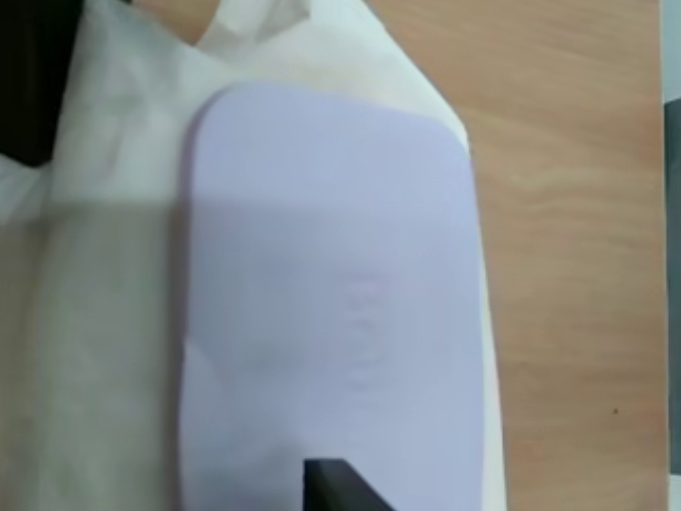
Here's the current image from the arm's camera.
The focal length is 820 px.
### I'm wondering how far point [667, 127] is from point [509, 169]. Measure in cm. Digits only.
10.6

### What's the distance to point [583, 339] from the camera position, in cm? Digits only.
31.4

### Need depth of point [667, 127] from the camera. Measure in cm. Digits only.
36.3

### How much farther from the camera is point [537, 55] than point [17, 74], in cm? Digits only.
17.5

### depth from camera for point [669, 165]
Measure in cm. Digits only.
35.9

### How far back from the lens is point [74, 169], in cm? Digits only.
12.3

